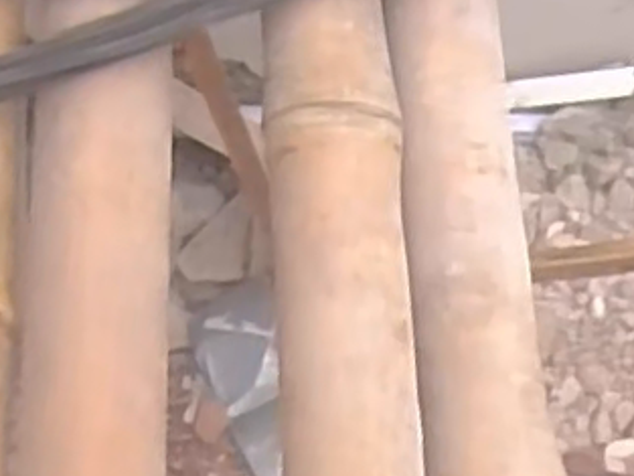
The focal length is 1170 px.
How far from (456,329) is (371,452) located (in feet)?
0.249

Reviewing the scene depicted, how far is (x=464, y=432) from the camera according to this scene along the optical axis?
51.0 centimetres

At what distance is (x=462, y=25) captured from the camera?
561mm

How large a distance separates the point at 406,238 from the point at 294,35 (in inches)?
4.16

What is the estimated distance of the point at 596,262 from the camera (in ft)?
5.839

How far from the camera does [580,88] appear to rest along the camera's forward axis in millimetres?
2440

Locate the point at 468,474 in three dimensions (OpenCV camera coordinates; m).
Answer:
(0.064, 0.101, 0.502)

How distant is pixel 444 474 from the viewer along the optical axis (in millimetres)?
508

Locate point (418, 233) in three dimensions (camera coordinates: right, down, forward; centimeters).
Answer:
(4.6, -0.2, 53.9)

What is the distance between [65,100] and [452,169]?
0.178 meters

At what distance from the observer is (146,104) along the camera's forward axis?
0.521 metres

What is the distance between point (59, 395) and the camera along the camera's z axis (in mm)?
482

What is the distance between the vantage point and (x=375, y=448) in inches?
18.89

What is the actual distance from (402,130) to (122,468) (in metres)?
0.198

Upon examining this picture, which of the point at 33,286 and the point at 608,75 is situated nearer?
the point at 33,286

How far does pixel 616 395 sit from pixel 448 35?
1.902 meters

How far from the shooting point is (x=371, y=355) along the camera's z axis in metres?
0.490

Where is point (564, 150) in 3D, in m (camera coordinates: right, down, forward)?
(0.515, -0.182, 2.467)

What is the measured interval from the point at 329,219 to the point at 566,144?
204.3 centimetres

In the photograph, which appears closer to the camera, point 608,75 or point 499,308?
point 499,308
